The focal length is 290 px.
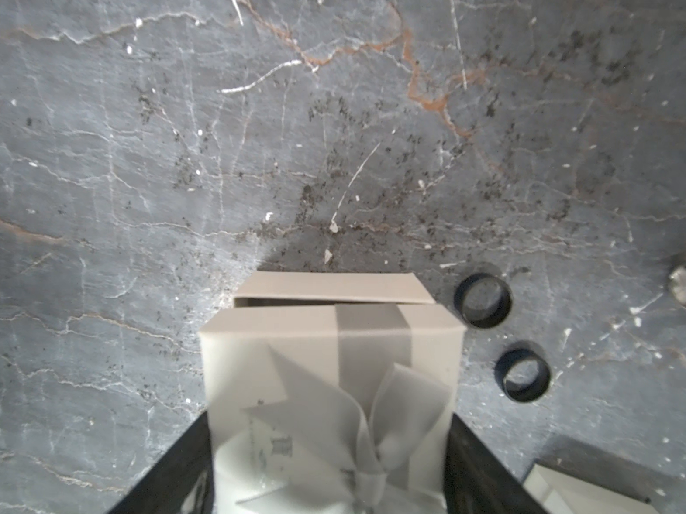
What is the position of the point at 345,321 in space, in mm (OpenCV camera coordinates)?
(0, 17, 81)

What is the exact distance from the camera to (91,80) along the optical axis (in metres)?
0.111

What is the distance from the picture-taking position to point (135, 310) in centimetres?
13.2

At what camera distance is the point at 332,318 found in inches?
3.26

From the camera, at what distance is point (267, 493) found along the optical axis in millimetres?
80

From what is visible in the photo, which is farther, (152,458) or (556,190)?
(152,458)

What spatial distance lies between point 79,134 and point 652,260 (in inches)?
9.79

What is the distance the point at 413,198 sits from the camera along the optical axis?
12.5cm

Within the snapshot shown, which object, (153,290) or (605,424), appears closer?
(153,290)

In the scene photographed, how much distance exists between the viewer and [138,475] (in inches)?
5.95

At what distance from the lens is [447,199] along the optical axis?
125 mm

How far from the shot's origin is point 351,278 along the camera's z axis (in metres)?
0.126

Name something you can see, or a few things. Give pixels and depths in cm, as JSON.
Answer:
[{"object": "white lift-off lid box", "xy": [329, 358], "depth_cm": 7.6}]

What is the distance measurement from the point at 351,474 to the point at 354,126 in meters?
0.111

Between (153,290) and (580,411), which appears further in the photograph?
(580,411)

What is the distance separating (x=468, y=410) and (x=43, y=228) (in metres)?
0.210

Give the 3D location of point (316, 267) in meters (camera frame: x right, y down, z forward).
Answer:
(-0.012, 0.004, 0.130)

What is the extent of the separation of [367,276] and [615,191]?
10.9cm
